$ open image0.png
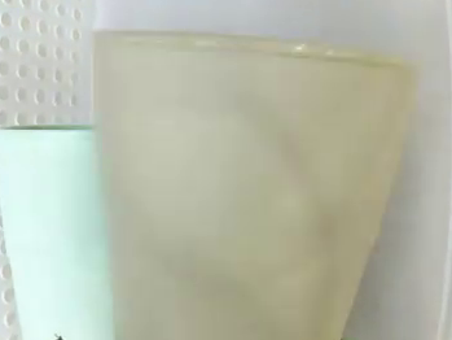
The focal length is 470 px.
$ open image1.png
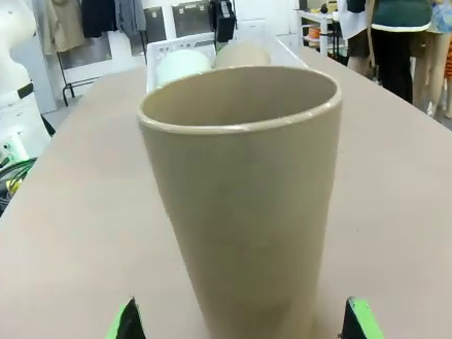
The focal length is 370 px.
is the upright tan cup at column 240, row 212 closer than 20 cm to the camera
yes
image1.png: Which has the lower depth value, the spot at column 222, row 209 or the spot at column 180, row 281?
spot at column 222, row 209
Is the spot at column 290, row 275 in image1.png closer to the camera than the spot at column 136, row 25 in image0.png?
yes
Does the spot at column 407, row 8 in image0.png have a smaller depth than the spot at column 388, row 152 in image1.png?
yes
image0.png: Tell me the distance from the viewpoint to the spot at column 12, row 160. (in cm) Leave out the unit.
16.5
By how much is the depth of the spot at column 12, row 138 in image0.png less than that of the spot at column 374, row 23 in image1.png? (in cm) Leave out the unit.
149.3
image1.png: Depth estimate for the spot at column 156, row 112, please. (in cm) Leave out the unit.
16.7
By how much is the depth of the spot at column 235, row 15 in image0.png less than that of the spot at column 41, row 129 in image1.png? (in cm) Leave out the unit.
60.9
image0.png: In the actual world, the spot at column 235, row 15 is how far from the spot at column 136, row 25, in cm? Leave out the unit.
6.3
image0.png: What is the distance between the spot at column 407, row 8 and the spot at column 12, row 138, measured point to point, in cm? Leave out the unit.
18.9
